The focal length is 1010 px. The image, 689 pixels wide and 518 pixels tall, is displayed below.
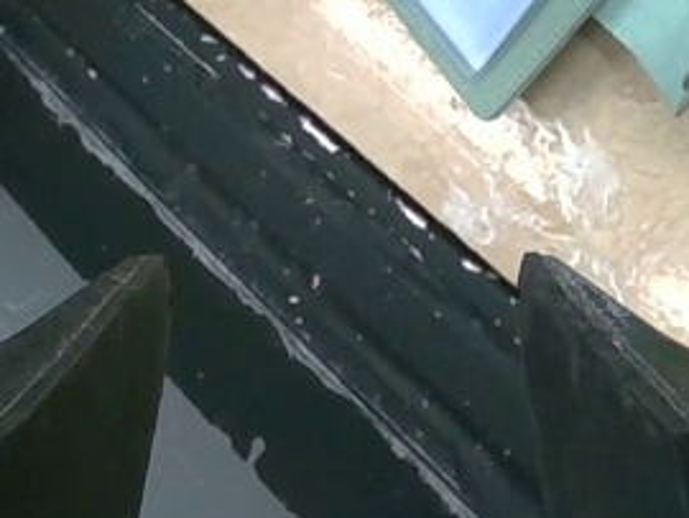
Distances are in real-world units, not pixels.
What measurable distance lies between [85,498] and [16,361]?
0.017m

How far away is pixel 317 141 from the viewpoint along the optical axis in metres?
0.333

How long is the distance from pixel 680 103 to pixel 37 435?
0.592 ft

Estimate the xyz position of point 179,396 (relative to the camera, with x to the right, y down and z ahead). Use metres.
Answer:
(-0.060, 0.049, 0.372)

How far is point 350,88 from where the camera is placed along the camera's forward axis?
0.326m

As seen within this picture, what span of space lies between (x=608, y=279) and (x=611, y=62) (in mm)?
62

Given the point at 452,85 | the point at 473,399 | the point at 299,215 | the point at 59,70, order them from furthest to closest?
the point at 59,70 → the point at 299,215 → the point at 473,399 → the point at 452,85

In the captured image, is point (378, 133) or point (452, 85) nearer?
point (452, 85)

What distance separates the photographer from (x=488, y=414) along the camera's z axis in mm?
311

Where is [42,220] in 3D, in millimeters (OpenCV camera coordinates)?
(-121, -16, 401)

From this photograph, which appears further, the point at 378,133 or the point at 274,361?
the point at 274,361

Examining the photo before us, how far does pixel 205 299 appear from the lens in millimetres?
360

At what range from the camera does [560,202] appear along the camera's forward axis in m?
0.294

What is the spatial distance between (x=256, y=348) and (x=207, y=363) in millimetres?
23

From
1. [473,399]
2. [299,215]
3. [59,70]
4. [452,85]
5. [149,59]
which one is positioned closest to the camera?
[452,85]

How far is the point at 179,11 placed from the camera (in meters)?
0.358

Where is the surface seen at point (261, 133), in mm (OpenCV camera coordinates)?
(-29, -43, 345)

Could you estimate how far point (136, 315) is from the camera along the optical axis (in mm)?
129

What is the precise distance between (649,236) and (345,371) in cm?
11.0

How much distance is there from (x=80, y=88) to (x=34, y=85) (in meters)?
0.021

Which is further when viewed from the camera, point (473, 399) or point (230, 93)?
point (230, 93)

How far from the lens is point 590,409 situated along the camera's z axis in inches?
4.28

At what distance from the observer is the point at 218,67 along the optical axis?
35.1 centimetres
